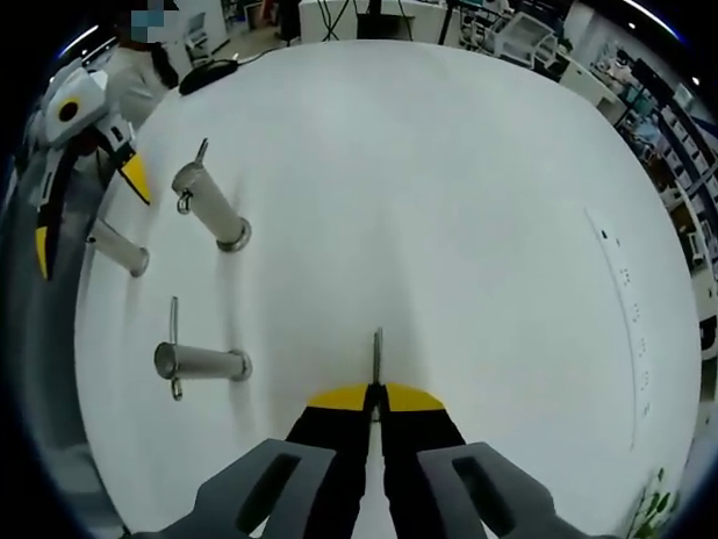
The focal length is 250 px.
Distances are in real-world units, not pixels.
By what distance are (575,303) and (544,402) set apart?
8.3 centimetres

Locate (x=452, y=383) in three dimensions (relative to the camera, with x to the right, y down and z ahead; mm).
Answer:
(52, 64, 120)

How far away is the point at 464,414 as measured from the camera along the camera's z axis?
0.113m

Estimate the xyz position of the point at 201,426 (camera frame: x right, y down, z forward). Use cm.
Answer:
(-9.9, 9.5, 10.5)

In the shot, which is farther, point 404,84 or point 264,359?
point 404,84

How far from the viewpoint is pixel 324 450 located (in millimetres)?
53

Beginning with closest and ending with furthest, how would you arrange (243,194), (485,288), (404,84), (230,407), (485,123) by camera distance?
1. (230,407)
2. (485,288)
3. (243,194)
4. (485,123)
5. (404,84)

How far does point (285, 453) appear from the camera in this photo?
5.0 centimetres

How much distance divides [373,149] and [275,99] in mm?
149

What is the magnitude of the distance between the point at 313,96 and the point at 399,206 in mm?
177

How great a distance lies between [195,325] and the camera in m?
0.130

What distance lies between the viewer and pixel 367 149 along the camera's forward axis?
18.5 centimetres

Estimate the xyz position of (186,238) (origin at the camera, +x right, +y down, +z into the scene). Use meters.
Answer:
(-0.131, -0.024, 0.153)

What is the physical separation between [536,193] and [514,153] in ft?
0.171

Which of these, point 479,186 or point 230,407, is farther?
point 479,186

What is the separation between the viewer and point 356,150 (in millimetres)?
184

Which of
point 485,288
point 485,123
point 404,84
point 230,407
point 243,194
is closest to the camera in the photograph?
point 230,407

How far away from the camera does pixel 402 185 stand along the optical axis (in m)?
0.170

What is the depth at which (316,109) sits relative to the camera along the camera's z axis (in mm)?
209

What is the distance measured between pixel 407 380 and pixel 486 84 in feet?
1.362

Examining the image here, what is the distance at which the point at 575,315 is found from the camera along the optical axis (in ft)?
0.439

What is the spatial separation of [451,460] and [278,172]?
19.9 cm

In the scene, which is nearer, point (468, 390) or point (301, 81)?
point (468, 390)
